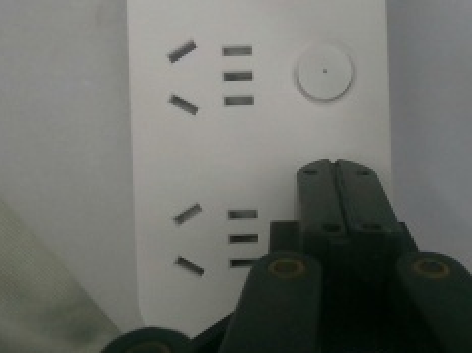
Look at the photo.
The round button at <323, 69> is approximately 1.4 cm in width.
Measured point to point, the white power strip at <259, 21> and the round button at <323, 69> are 2.1 cm apart.
From the lens, the white power strip at <259, 21> is about 11.3 cm away.
